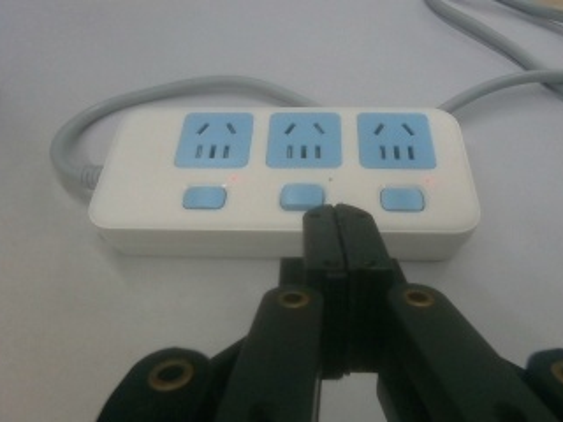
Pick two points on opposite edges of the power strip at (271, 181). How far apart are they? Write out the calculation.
True size ≈ 16.5 cm
Opposite edges: (99, 180), (472, 184)
Size in the image = √((472 − 99)² + (184 − 180)²) = 373 px
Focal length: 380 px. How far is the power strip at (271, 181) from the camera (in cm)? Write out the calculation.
Depth = focal length × true size ÷ size in the image = 380 × 16.5 ÷ 373 = 16.8 cm
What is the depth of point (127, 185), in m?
0.169
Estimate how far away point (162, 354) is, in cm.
6.1
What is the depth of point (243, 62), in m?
0.255
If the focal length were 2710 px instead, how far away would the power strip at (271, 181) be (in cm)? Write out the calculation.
Depth = focal length × true size ÷ size in the image = 2710 × 16.5 ÷ 373 = 119.9 cm
